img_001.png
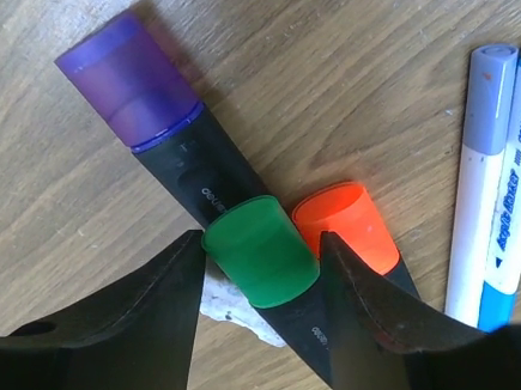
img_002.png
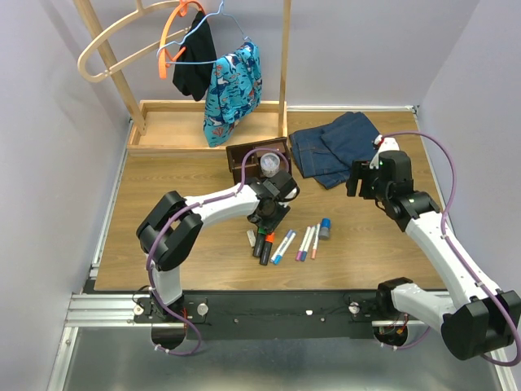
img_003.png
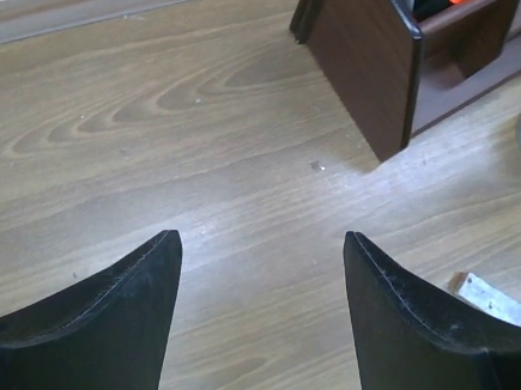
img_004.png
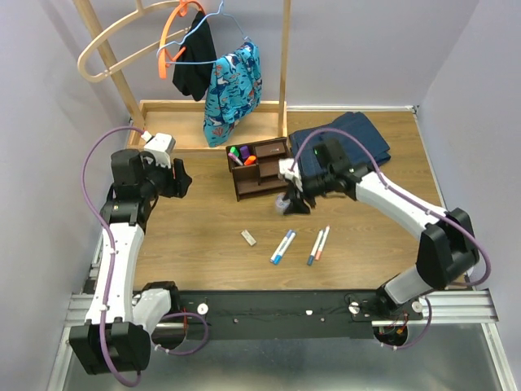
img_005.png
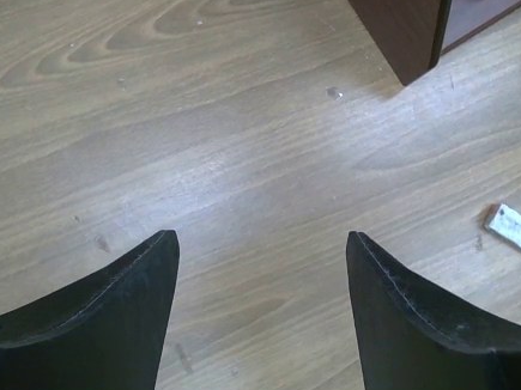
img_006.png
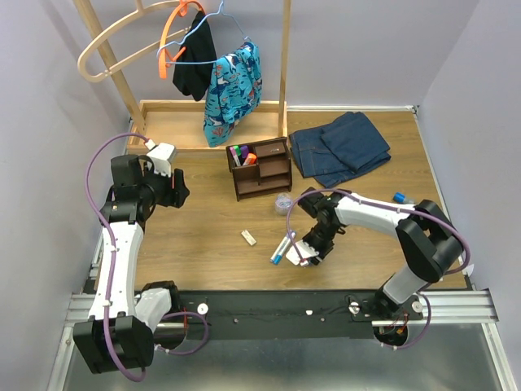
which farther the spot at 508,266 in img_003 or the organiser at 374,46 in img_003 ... the spot at 508,266 in img_003
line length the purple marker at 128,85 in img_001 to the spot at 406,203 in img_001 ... 99 mm
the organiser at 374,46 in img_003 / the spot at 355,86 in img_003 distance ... 57 mm
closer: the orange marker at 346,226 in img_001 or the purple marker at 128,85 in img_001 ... the purple marker
